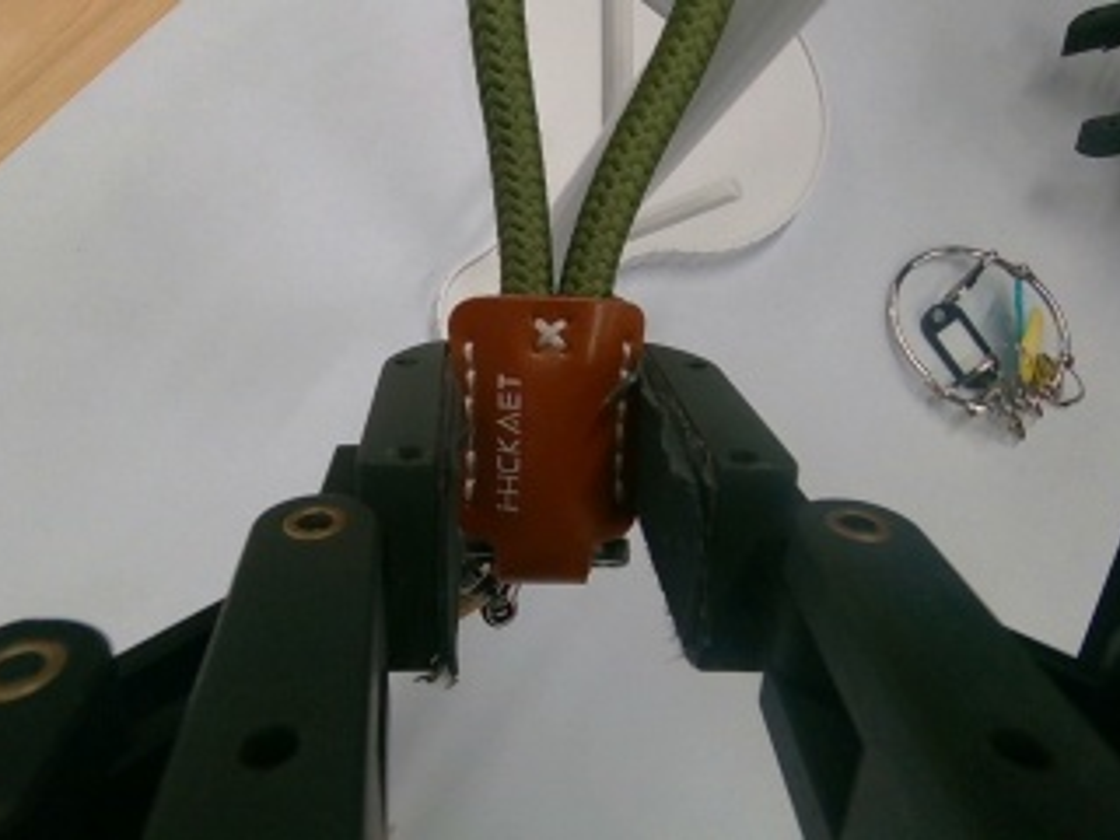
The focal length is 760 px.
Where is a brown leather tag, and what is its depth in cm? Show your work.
Pixel: (544, 351)
Endpoints: (546, 299), (546, 579)
Apparent size = 579 - 299 = 280 px
Physical size ≈ 3.7 cm
Depth = focal length * physical size / apparent size = 760 * 3.7 / 280 = 10.0 cm
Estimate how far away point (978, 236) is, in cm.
39.6
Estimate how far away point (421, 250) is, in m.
0.317
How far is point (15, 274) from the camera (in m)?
0.277
